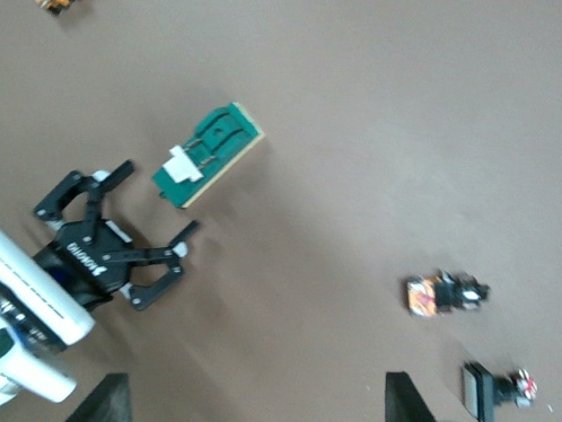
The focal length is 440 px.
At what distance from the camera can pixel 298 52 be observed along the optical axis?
46.4 centimetres

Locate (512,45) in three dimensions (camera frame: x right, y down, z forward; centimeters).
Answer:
(22.7, -16.2, 42.8)

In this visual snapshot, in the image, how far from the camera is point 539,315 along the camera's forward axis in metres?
0.429

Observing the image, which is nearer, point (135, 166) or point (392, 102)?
point (392, 102)

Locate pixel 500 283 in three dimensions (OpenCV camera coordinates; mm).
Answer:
(222, 74, 435)

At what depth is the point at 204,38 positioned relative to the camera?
0.481 metres

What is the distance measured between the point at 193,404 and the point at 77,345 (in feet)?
0.521

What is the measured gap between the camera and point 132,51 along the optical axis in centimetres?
49.6

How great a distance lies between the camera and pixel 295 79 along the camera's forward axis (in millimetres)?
465

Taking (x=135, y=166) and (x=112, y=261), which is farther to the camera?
(x=135, y=166)

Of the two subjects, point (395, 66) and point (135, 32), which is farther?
point (135, 32)

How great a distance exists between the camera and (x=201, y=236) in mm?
489

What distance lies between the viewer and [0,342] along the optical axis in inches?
13.31

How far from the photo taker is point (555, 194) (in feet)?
1.392

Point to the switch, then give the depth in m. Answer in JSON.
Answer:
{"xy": [209, 158], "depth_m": 0.446}

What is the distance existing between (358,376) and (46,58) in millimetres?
507

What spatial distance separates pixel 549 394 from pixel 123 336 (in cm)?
46.6

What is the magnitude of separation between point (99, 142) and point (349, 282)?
0.324m
